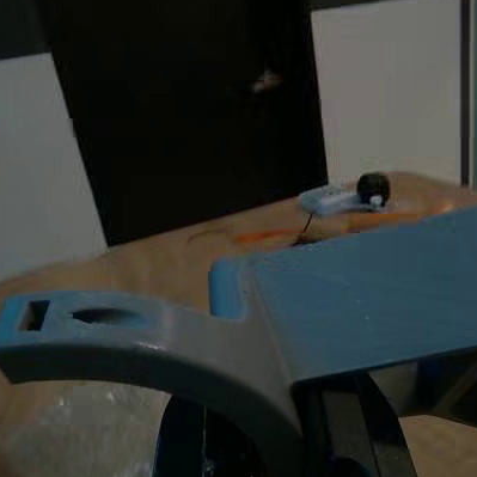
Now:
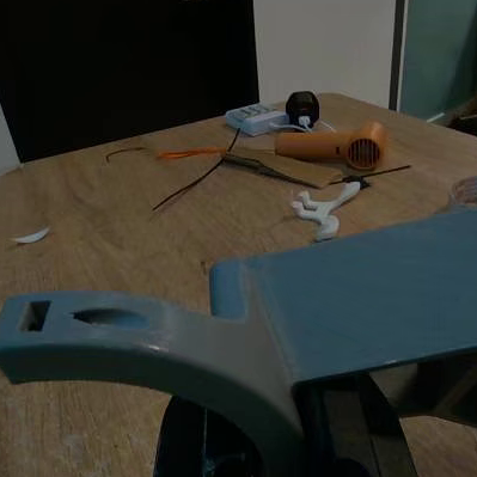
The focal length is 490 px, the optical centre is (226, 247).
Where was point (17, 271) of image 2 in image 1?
hidden
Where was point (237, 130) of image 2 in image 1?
[311, 211]
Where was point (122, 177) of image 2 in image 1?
[204, 259]
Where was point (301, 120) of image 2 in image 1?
[373, 199]
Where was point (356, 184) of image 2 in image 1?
hidden
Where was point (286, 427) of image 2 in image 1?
on the gripper
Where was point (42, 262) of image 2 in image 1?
hidden
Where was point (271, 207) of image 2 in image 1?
hidden
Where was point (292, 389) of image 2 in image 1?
on the gripper
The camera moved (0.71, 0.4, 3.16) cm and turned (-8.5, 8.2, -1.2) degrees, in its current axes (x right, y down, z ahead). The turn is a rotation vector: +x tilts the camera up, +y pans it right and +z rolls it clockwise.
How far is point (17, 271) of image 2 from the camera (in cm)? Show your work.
In image 1: hidden, so can't triangulate
Depth by eye ≈ 43.6 cm
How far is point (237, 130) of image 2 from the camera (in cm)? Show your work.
In image 1: (311, 211)
Lens distortion: small
With the camera's turn undone = (311, 211) rotated by (8.5, -8.2, 1.2) degrees = (242, 139)
Disparity in y = 139 - 130 = 9 px, too small to triangulate
Depth by eye ≈ 72.9 cm
